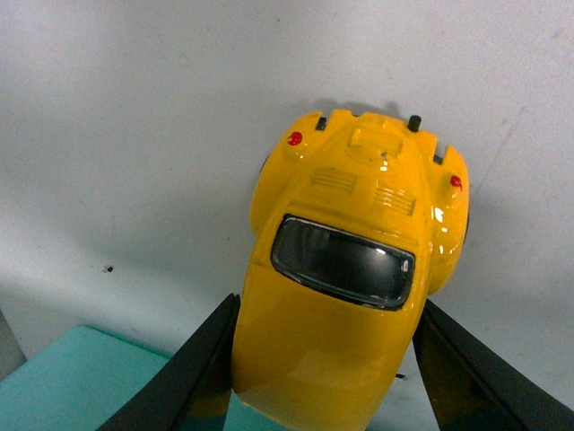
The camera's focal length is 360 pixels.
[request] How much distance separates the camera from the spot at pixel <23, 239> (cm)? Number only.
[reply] 16.4
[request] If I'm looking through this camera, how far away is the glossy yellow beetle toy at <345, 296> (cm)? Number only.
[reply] 7.0
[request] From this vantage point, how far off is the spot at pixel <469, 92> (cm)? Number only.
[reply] 8.3
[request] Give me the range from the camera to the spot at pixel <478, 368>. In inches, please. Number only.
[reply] 2.7
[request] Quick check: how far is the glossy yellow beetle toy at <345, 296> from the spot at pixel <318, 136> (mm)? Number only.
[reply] 36
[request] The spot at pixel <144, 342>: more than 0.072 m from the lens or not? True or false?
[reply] true
